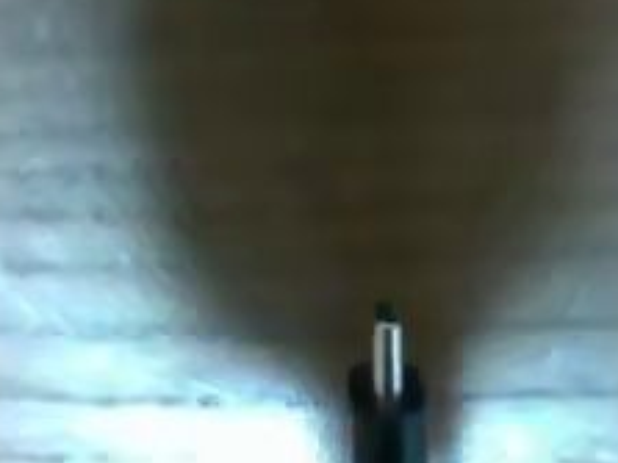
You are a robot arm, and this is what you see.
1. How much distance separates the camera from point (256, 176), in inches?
3.4 in.
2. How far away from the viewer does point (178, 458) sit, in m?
0.102 m.
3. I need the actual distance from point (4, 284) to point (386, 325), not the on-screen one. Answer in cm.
3.9 cm.
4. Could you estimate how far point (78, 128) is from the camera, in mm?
86 mm.
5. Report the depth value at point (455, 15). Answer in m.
0.080 m.
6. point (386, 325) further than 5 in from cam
No.
